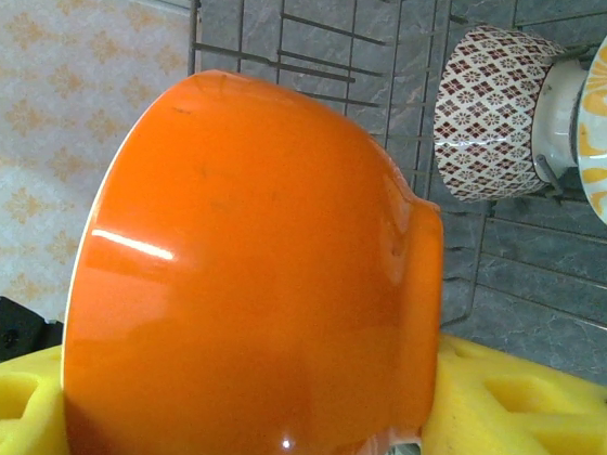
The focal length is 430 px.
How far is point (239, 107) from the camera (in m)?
0.08
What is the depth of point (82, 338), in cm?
6.5
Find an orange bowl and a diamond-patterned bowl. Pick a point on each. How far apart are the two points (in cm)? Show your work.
Orange bowl: at (252, 264), depth ≈ 6.7 cm
Diamond-patterned bowl: at (489, 113), depth ≈ 23.6 cm
Difference across the image ≈ 14.0 cm
Depth difference = 23.6 - 6.7 = 16.9 cm
Total distance = √(difference across the image² + depth difference²) = √(14.0² + 16.9²) = 21.9 cm
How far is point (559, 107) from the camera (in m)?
0.23
